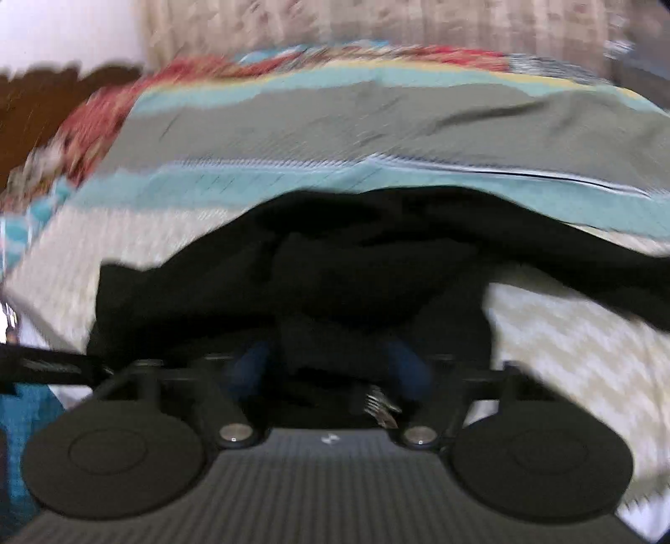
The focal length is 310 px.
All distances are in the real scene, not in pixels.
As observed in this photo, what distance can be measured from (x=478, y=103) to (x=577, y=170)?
0.648ft

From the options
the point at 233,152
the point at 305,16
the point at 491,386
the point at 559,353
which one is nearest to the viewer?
the point at 491,386

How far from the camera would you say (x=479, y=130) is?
400 mm

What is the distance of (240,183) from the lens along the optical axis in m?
0.47

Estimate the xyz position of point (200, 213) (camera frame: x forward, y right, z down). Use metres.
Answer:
(0.423, -0.183, -0.080)

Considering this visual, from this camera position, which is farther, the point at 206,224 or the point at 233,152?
the point at 233,152

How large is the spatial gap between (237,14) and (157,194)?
946mm

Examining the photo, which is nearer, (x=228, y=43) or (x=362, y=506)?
(x=362, y=506)

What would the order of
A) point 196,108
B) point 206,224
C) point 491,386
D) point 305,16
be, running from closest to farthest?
point 491,386, point 206,224, point 196,108, point 305,16

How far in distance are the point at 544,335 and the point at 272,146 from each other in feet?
1.55

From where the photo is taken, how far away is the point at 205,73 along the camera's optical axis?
87.3cm

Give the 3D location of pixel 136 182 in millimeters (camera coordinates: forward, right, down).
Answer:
(553, -402, -183)

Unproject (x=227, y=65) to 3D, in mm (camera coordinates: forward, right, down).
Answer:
(911, -359, -735)

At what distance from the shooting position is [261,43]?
38.78 inches

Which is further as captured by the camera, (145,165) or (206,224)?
(145,165)

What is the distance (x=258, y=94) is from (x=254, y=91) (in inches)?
1.58

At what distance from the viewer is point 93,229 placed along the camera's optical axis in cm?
46.5

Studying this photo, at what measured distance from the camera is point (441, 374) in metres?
0.08

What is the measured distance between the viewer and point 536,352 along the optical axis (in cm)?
18.4

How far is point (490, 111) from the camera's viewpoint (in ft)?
1.33

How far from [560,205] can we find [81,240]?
757 mm

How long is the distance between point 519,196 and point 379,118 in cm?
26.4

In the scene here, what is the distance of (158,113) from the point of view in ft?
2.23
